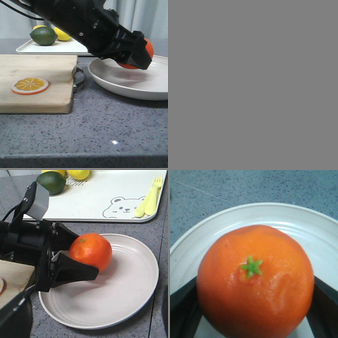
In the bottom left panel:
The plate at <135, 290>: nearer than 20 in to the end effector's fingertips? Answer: Yes.
